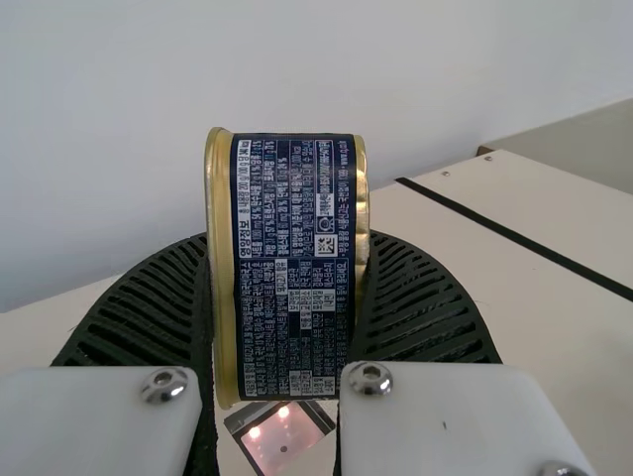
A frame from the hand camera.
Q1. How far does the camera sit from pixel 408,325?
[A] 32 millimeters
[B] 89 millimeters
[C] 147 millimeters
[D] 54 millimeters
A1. B

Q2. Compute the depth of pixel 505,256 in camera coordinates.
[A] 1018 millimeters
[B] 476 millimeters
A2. B

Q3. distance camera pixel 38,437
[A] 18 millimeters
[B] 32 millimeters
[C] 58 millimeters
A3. C

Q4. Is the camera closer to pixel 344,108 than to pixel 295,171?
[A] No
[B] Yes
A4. A

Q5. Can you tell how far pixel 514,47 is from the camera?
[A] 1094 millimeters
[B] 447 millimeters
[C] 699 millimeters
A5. C

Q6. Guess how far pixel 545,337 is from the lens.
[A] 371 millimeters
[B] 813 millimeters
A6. A

